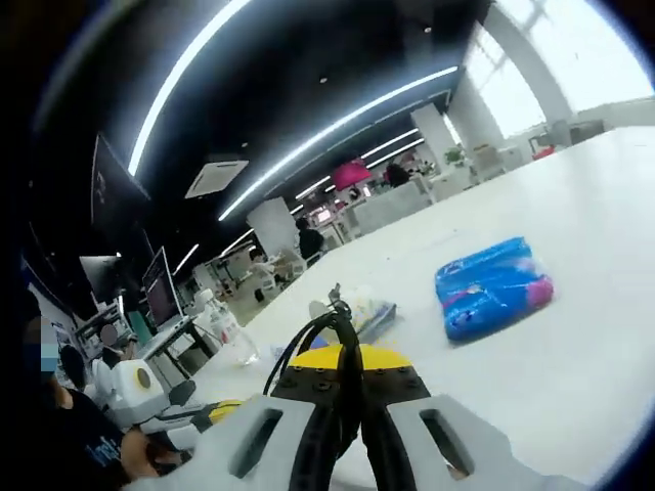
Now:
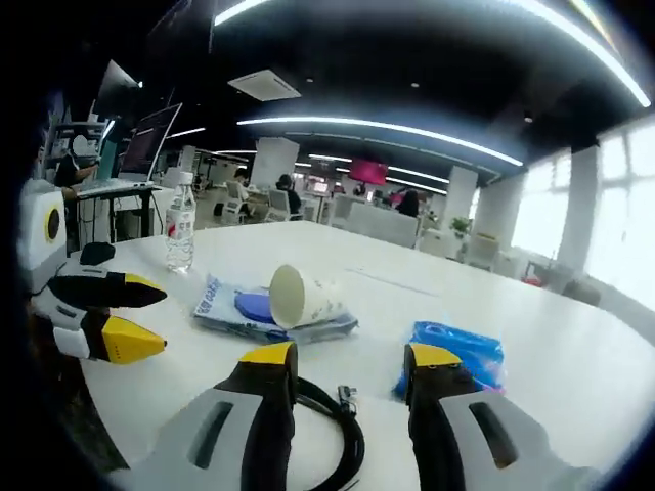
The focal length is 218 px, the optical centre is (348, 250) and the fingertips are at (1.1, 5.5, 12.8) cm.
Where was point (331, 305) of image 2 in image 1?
[362, 307]
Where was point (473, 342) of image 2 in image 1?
[494, 255]
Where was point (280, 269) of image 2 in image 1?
[311, 307]
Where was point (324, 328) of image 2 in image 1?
[374, 326]
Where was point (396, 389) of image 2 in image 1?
[452, 337]
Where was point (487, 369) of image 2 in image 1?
[521, 269]
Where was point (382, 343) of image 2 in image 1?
[429, 306]
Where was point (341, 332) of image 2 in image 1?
[389, 321]
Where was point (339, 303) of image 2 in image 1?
[369, 301]
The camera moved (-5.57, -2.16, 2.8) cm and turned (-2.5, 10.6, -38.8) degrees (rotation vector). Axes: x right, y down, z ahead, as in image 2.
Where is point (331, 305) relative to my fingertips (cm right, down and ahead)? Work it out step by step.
In image 1: (362, 307)
Lens distortion: small
With the camera's turn undone = (362, 307) rotated by (2.5, -10.6, 38.8) degrees = (288, 282)
Disparity in x = 288 − 331 = -43 px
Pixels from centre = 288 − 348 = -60 px
Depth = (focal length × move right − pixels from centre × move ahead) / disparity = (218 × (-5.57) − (-60) × 2.8) / (-43) = (-1214.26 − (-168)) / (-43) = -1046.26 / (-43) = 24.3 cm
Right of the camera ≈ -1.9 cm
Down from the camera ≈ 6.3 cm
Offset = (right, down, depth) − fingertips = (-1.9, 6.3, 24.3) − (1.1, 5.5, 12.8) = (-3.0, 0.8, 11.5) cm
Between the fingers? no
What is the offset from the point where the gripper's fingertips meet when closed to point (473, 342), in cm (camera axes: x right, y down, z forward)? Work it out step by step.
In image 1: (494, 255)
Lens distortion: too large to triangulate
Estimated depth ≈ 21.5 cm
Right of the camera ≈ 15.2 cm
Down from the camera ≈ 11.2 cm
Offset = (right, down, depth) − fingertips = (15.2, 11.2, 21.5) − (1.1, 5.5, 12.8) = (14.1, 5.7, 8.7) cm
Between the fingers? no
